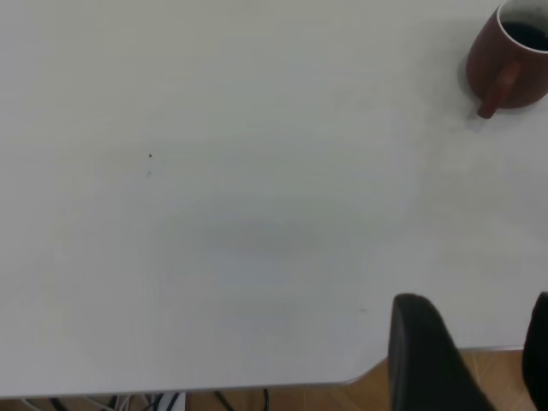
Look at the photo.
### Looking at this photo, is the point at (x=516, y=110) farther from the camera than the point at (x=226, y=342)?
yes

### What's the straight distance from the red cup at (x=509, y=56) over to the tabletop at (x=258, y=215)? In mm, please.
approx. 284 millimeters

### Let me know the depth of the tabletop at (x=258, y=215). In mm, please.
approx. 513 millimeters

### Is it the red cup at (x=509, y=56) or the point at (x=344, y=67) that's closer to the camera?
the red cup at (x=509, y=56)

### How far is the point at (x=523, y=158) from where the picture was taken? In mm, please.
approx. 543 millimeters

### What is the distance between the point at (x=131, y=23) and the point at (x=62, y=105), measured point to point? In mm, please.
approx. 132 millimeters

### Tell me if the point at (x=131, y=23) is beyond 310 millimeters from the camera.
yes

